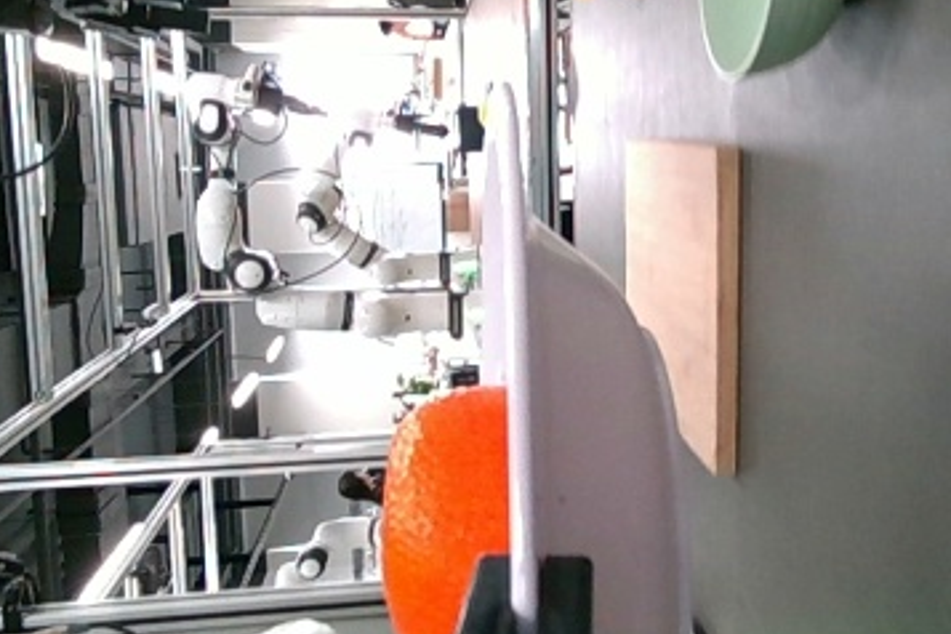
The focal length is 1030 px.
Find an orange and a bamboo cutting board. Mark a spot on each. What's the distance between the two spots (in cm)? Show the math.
Orange: pixel (446, 491), depth ≈ 21.0 cm
Bamboo cutting board: pixel (683, 185), depth ≈ 81.2 cm
Difference across the image ≈ 15.4 cm
Depth difference = 81.2 - 21.0 = 60.2 cm
Distance = sqrt(difference across the image^2 + depth difference^2) = sqrt(15.4^2 + 60.2^2) = 62.1 cm
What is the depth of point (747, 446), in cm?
72.5
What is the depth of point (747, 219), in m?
0.710
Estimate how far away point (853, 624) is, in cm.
55.1
